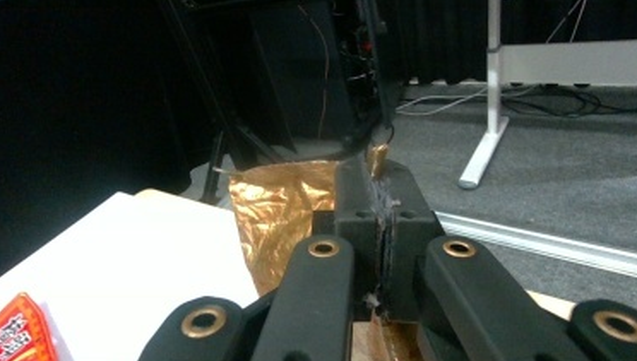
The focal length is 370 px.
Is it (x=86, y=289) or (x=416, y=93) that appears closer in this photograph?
(x=86, y=289)

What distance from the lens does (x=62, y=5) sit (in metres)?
1.093

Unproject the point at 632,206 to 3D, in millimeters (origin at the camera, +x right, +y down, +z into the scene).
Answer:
(977, 80, 1116)

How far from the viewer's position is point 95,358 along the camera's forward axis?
396 mm

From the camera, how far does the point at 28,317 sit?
45.5 cm

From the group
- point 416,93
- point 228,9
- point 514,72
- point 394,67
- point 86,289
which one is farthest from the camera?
point 416,93

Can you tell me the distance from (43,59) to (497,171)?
1.535m

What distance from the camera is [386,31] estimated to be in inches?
55.48

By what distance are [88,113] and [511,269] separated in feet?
4.541

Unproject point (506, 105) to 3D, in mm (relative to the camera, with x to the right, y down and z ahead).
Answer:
(897, -361, 1737)

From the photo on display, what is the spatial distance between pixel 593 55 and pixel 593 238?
622 mm

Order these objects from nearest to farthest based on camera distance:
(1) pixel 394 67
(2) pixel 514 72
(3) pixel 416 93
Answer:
(2) pixel 514 72 < (1) pixel 394 67 < (3) pixel 416 93

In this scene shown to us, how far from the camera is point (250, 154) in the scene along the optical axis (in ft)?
5.576

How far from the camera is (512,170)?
1.383m

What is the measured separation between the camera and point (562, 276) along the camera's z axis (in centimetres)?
99.6

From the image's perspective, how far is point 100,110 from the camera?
1240mm

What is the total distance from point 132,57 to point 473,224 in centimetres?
129.9

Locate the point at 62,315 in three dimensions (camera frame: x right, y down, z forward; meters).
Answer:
(-0.309, 0.164, 0.461)

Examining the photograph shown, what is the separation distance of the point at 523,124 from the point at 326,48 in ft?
3.035

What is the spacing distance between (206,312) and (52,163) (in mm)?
1329

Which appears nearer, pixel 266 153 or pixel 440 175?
pixel 440 175

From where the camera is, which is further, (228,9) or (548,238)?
(228,9)

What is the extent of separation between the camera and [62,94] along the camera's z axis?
1133 millimetres
